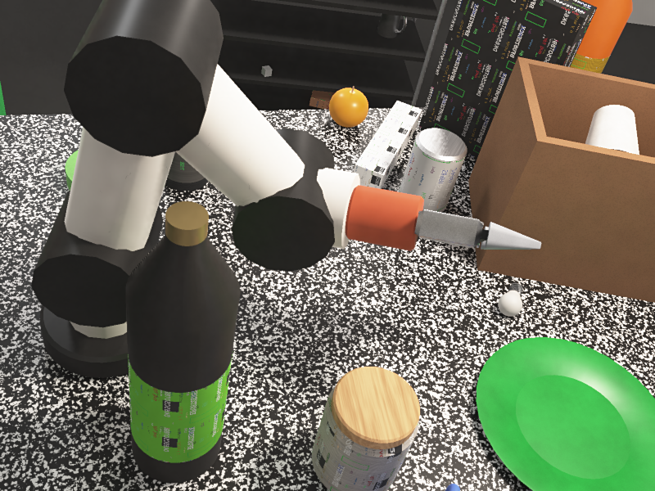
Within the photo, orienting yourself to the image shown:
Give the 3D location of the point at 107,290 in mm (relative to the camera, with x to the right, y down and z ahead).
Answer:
(-208, 43, 665)

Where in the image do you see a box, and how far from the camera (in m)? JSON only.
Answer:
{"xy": [493, 57], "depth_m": 1.048}

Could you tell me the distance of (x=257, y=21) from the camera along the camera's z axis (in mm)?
2437

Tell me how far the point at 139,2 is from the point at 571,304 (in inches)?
27.13

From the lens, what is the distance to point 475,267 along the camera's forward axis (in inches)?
38.28

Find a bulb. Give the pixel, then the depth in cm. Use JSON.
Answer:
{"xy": [511, 300], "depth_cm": 89.6}

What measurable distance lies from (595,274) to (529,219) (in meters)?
0.14

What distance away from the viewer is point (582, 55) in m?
1.15

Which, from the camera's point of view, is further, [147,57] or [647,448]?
[647,448]

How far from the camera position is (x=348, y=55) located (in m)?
2.70

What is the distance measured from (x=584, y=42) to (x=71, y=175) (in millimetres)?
816

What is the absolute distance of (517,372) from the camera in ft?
2.75

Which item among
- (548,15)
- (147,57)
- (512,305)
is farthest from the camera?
(548,15)

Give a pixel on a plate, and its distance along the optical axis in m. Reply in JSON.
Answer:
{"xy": [567, 417], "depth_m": 0.811}

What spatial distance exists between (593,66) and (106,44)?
910 millimetres

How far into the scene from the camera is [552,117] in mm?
1009

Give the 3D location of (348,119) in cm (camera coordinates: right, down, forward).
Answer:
(3.3, -20.2, 112.8)

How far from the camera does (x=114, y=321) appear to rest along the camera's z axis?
0.69m

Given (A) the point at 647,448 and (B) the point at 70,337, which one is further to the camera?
(A) the point at 647,448

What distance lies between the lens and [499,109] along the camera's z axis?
1.01 meters

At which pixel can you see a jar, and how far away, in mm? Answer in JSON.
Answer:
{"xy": [365, 430], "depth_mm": 627}
